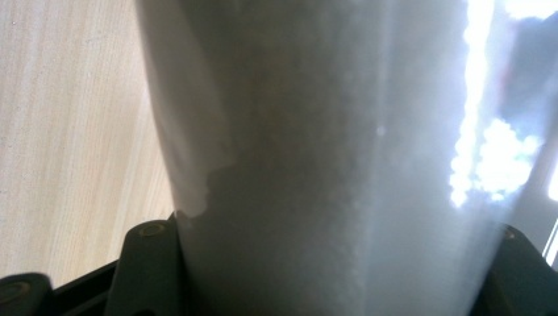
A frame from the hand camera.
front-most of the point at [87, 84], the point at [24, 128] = point at [24, 128]
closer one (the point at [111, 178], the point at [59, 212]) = point at [59, 212]
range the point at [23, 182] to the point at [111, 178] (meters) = 0.064
